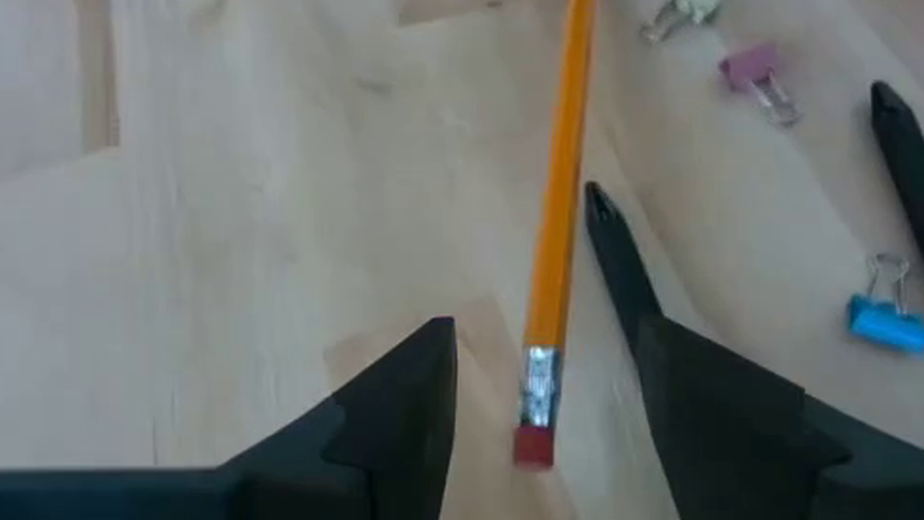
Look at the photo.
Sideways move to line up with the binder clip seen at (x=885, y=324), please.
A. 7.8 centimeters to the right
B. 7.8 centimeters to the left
A
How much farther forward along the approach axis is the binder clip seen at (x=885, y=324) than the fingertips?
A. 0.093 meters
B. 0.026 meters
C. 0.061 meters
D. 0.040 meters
B
